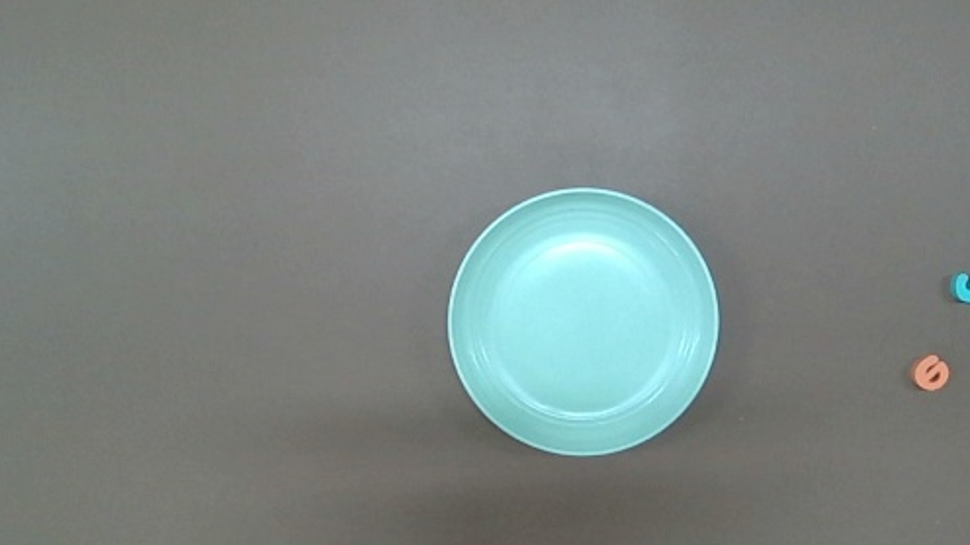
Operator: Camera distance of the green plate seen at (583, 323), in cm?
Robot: Maybe 57.0 centimetres.
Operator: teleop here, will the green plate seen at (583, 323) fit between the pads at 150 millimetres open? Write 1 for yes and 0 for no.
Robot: 0
